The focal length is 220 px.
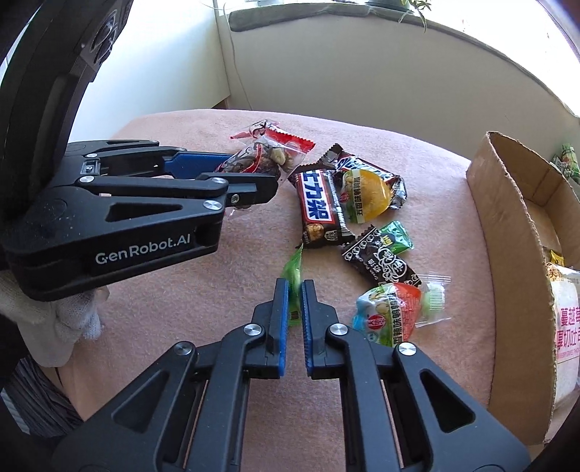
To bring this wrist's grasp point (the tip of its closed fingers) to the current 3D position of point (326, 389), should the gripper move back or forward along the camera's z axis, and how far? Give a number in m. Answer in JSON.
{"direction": "back", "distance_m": 0.035}

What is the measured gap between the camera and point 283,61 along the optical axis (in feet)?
1.703

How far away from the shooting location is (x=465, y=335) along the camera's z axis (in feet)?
0.325

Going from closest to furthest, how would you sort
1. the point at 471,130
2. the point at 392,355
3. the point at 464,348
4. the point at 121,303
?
1. the point at 392,355
2. the point at 464,348
3. the point at 121,303
4. the point at 471,130

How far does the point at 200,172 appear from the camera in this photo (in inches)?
5.37

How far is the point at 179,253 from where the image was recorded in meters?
0.067

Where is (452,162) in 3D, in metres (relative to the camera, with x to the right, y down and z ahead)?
(0.181, -0.074, 0.195)

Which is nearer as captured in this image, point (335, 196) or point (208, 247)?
point (208, 247)

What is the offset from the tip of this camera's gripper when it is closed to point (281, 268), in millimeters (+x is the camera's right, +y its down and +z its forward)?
(-8, -11, 13)

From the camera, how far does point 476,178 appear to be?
154 millimetres

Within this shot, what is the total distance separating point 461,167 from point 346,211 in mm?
165

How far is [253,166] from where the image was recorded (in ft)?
0.423

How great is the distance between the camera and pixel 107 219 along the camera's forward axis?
0.050 meters

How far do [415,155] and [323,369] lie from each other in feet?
0.725

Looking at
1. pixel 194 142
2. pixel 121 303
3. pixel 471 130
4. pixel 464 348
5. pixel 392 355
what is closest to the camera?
pixel 392 355

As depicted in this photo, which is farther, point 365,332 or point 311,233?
point 311,233

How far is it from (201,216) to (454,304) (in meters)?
0.153

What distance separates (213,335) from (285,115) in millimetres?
262

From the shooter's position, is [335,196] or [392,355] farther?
[335,196]

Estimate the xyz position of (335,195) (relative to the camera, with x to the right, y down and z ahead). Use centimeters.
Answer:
(3.1, -2.3, 15.1)

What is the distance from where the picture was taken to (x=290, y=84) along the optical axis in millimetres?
574

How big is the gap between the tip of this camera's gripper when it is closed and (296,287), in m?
0.015

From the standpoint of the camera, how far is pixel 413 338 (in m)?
0.105

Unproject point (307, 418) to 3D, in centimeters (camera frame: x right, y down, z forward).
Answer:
(0.8, 9.7, 8.4)

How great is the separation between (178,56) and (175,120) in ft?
1.083

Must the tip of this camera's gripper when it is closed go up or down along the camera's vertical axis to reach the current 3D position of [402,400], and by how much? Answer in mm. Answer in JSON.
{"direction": "down", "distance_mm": 16}
